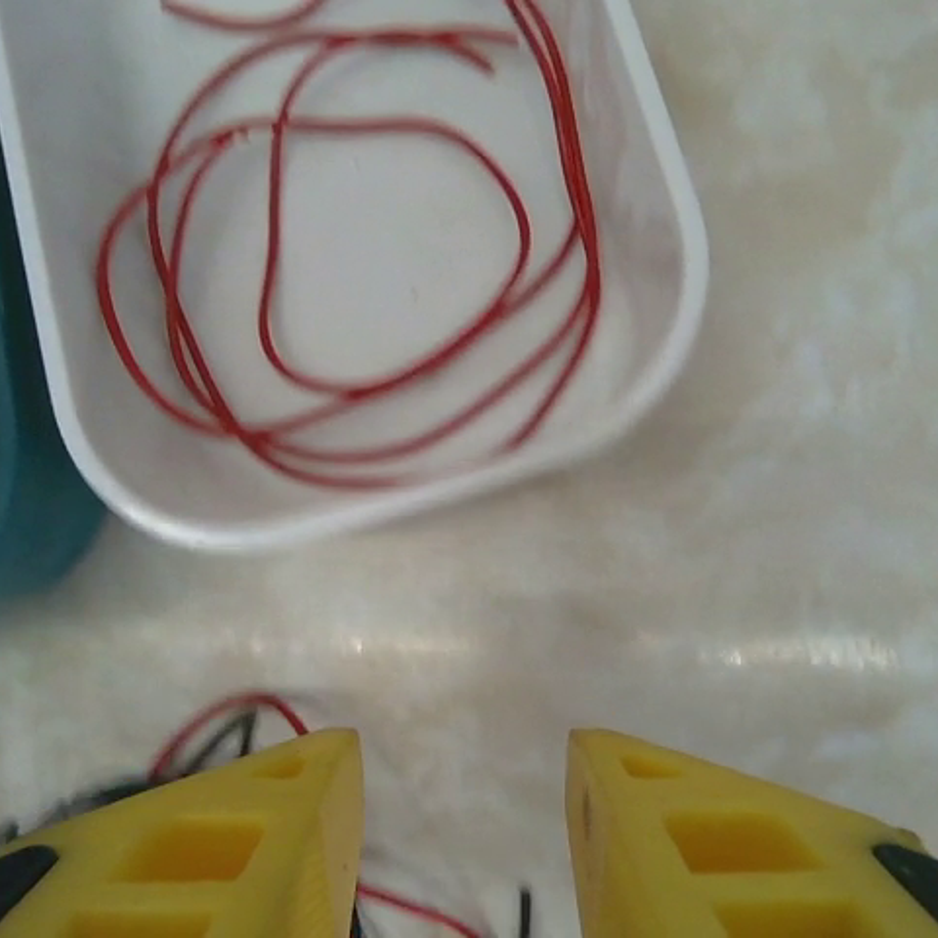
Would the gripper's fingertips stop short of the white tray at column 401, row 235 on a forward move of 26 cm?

nope

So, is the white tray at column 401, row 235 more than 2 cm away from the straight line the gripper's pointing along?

yep

